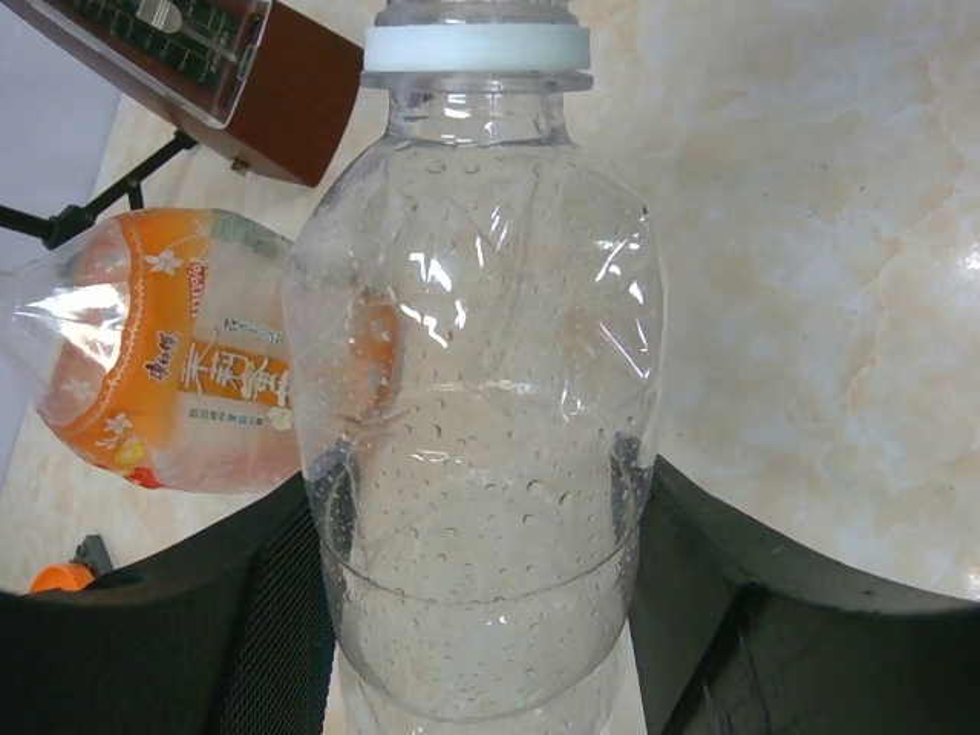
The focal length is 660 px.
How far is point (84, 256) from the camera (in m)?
0.241
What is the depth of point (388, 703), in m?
0.106
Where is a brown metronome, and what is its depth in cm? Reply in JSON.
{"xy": [231, 65], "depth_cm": 36.5}
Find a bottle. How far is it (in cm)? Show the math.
Pixel: (132, 325)
Edges: (96, 227), (104, 469)
Span in pixels = √((104 − 96)² + (469 − 227)²) = 242 px
True span ≈ 9.3 cm
Distance from the camera = focal length × true span / span in pixels = 660 × 9.3 / 242 = 25.4 cm
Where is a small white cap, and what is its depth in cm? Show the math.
Pixel: (480, 46)
Edges: (364, 49), (588, 46)
Span in pixels = √((588 − 364)² + (49 − 46)²) = 224 px
True span ≈ 3.1 cm
Distance from the camera = focal length × true span / span in pixels = 660 × 3.1 / 224 = 9.1 cm
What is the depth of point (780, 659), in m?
0.065
